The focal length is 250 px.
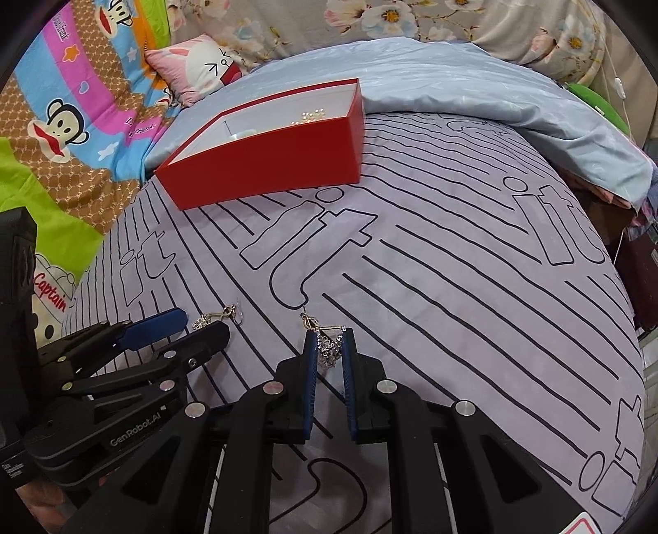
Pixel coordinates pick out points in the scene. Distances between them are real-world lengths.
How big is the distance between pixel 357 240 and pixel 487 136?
0.787 ft

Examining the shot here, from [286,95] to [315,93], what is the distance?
0.045 metres

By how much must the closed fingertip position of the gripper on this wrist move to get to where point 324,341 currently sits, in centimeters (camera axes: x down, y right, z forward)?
(0.0, -0.5, 1.2)

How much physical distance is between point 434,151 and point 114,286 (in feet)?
1.304

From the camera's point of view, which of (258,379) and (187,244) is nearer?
(258,379)

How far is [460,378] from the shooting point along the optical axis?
113 millimetres

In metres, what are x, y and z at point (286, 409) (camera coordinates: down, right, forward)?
(0.041, -0.014, 0.070)

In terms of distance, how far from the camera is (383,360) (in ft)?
0.425

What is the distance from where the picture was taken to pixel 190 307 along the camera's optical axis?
182mm

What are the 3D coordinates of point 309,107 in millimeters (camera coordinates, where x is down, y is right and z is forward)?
(-248, -32, 315)

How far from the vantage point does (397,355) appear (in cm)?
12.9

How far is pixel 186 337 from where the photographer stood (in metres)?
0.124

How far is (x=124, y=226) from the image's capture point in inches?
12.04

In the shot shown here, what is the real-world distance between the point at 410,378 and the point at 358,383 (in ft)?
0.175

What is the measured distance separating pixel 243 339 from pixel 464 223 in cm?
17.6

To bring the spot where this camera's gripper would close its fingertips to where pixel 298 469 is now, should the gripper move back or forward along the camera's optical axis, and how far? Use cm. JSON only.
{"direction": "back", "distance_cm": 2.6}

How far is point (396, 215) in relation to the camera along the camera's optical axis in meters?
0.187

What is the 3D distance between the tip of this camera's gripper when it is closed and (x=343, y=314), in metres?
0.026

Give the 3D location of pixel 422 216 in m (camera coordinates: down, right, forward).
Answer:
(-0.045, 0.070, 0.180)

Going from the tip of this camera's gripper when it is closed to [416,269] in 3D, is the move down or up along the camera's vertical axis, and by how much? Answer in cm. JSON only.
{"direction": "up", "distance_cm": 4.1}

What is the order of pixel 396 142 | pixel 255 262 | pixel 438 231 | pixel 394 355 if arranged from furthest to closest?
pixel 396 142 > pixel 255 262 > pixel 438 231 > pixel 394 355

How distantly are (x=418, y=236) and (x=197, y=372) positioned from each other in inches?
7.11

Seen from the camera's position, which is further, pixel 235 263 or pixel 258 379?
pixel 235 263

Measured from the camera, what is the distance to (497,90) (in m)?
0.291

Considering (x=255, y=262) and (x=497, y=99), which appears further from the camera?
(x=497, y=99)

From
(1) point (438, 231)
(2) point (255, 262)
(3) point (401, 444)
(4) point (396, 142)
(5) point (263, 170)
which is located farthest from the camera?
(4) point (396, 142)

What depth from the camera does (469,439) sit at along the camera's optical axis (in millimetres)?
50
